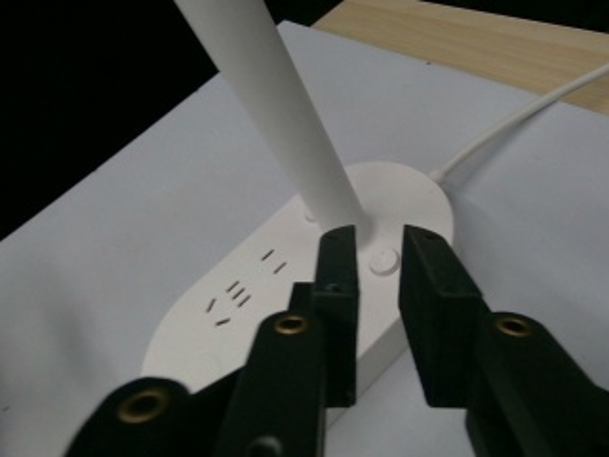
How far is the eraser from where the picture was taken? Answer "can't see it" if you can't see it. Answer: can't see it
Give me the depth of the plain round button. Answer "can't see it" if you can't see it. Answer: about 18.7 centimetres
